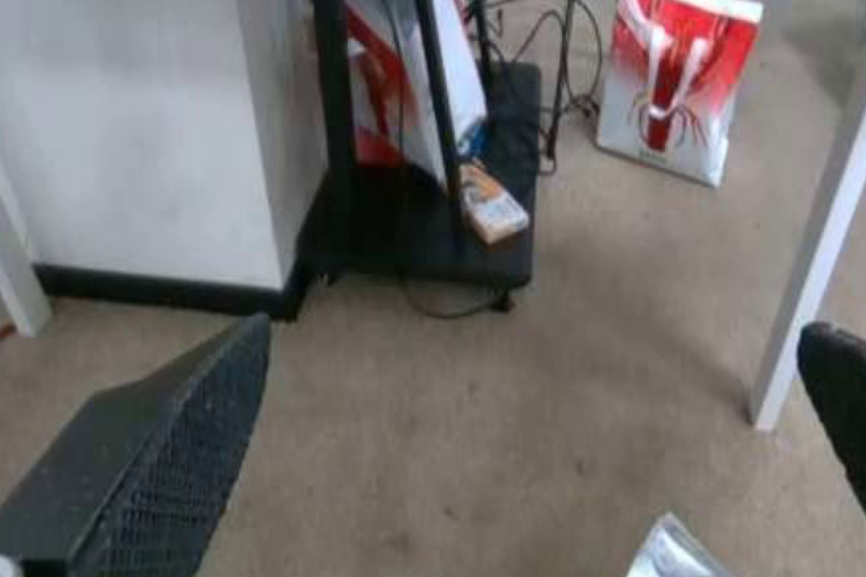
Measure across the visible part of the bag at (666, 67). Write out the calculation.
True span ≈ 27.1 cm
Edge pixels: (611, 54), (737, 85)
Apparent span = √((737 - 611)² + (85 - 54)²) = 130 px
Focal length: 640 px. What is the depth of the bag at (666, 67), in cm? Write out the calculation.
Distance from the camera = focal length · true span / apparent span = 640 · 27.1 / 130 = 133.4 cm
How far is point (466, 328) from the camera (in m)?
1.134
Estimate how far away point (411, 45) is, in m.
1.038
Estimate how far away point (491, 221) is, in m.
1.168
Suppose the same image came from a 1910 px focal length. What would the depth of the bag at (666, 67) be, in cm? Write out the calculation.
Distance from the camera = focal length · true span / apparent span = 1910 · 27.1 / 130 = 398.2 cm
